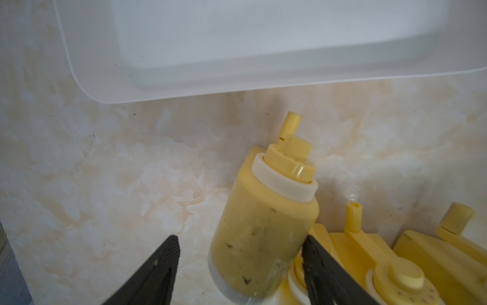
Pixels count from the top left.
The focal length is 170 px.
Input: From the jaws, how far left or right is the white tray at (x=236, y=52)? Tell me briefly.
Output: From here, 0.004 metres to the left.
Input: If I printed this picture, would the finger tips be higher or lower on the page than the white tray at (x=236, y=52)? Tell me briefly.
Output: In the picture, the finger tips appear lower than the white tray at (x=236, y=52).
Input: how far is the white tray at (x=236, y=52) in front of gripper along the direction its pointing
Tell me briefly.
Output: 0.094 metres in the pointing direction.
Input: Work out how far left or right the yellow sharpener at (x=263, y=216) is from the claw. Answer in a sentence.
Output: I'd say 0.010 metres to the right.
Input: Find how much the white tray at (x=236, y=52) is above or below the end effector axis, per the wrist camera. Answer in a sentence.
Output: That's 0.091 metres up, gripper frame.
